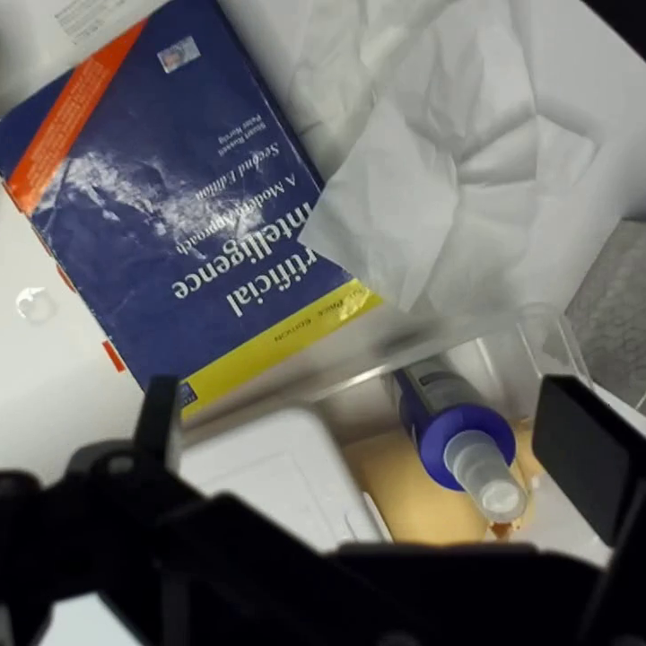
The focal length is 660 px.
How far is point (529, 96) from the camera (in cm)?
44.8
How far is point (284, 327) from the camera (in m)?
0.451
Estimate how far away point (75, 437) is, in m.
0.520
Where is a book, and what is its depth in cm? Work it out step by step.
Pixel: (149, 158)
Edges: (89, 58), (273, 365)
Size in pixels = sqrt((273 - 89)^2 + (365 - 58)^2) = 358 px
Physical size ≈ 23.7 cm
Depth = focal length * physical size / size in pixels = 660 * 23.7 / 358 = 43.7 cm
